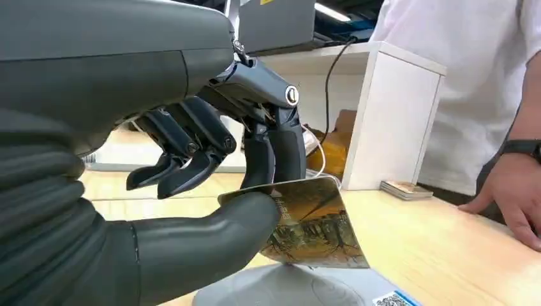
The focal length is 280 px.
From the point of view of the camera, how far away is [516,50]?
0.51 metres

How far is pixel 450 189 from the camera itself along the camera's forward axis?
0.62 m

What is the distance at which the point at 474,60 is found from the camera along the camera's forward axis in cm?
53.3

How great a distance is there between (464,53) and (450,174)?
0.834 ft

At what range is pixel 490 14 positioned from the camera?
20.02 inches

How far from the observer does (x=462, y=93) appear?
559 mm

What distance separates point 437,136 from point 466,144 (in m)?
0.06

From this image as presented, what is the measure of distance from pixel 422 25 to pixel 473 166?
0.32m

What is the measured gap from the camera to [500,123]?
563mm

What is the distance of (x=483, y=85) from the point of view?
0.54m

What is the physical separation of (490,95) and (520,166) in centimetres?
18.9

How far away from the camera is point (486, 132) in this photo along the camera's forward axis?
0.57 meters

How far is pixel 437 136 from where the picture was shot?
0.61 meters

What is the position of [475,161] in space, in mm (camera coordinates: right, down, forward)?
(440, 15, 587)

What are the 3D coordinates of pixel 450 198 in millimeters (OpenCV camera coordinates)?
(409, 99, 622)

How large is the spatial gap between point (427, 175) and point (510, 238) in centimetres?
26.1

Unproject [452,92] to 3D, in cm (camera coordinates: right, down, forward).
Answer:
(37.7, -13.0, 56.9)

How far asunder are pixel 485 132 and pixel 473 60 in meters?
0.15
